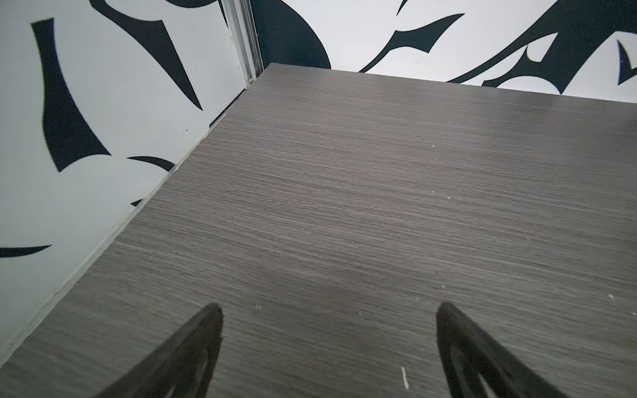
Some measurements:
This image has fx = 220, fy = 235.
The spot at [399, 146] sits deeper in the scene than the spot at [143, 327], by 11.9cm.
Along the camera's viewing axis, the spot at [380, 86] is 37.4cm out.
The distance between the camera and the spot at [415, 300] comes out to 15.9cm.
